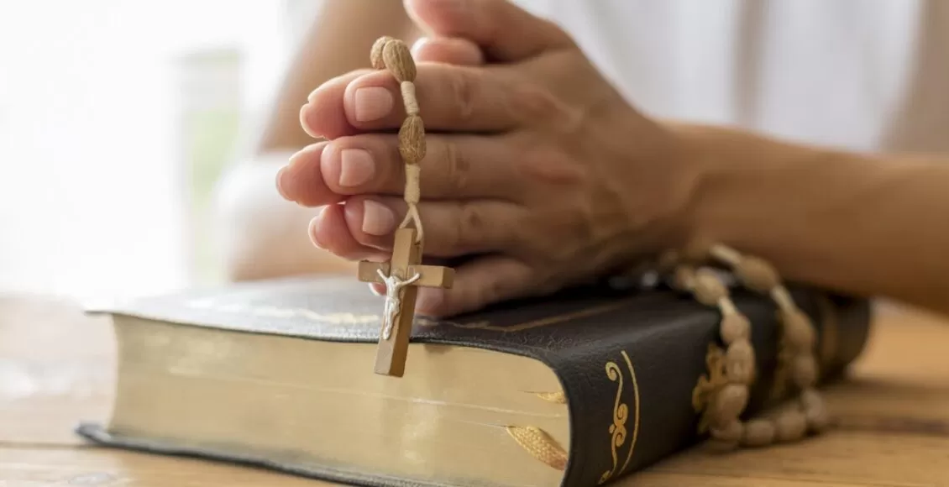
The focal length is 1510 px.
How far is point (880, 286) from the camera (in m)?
0.69
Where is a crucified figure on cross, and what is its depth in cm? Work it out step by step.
Position in the image: (392, 298)
Edge pixels: (385, 339), (396, 275)
Apparent size = sqrt((396 - 385)**2 + (339 - 275)**2) = 65 px
Real size ~ 2.0 cm
Distance = focal length * real size / apparent size = 1510 * 2.0 / 65 = 46.5 cm
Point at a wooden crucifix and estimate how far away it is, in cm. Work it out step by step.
Position in the image: (401, 296)
Edge pixels: (387, 374), (411, 227)
Apparent size = sqrt((411 - 387)**2 + (374 - 227)**2) = 149 px
Real size ~ 4.6 cm
Distance = focal length * real size / apparent size = 1510 * 4.6 / 149 = 46.6 cm
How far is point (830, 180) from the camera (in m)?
0.69
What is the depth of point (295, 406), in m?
0.49
